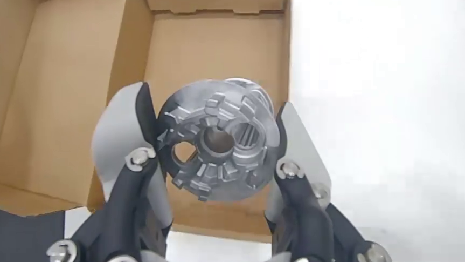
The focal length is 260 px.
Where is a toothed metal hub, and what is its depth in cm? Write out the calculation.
Position in the image: (227, 120)
Opposite edges: (158, 139), (279, 139)
Size in the image = 279 - 158 = 121 px
Actual size ≈ 5.3 cm
Depth = focal length × actual size / size in the image = 260 × 5.3 / 121 = 11.4 cm
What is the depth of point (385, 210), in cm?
29.0
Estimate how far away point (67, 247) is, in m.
0.076
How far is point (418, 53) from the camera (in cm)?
31.8
